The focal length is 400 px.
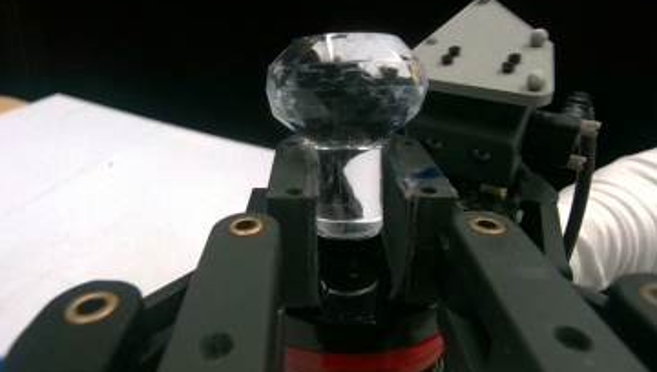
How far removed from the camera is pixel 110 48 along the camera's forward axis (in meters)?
1.130

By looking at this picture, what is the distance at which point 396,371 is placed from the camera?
0.328ft

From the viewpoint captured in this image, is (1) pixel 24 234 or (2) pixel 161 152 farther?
(2) pixel 161 152

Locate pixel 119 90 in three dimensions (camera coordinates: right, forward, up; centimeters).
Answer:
(-62.1, 117.2, 28.5)

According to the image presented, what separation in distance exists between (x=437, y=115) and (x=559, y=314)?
0.113 meters

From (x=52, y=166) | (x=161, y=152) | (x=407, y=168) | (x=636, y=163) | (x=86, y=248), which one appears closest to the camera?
(x=407, y=168)

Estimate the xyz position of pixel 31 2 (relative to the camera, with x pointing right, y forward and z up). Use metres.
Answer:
(-0.856, 1.138, 0.529)

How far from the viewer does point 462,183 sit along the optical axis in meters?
0.169

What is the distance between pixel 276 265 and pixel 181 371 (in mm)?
24

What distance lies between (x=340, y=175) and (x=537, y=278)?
1.96 inches

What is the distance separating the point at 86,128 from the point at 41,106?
0.277 feet

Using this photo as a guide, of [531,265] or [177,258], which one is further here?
[177,258]

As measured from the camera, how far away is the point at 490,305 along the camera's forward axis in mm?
60

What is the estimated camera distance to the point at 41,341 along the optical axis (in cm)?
5.1

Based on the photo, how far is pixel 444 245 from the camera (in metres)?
0.083

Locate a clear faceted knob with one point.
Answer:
(345, 79)

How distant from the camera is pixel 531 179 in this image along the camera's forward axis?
174 millimetres

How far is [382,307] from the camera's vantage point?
0.096 meters
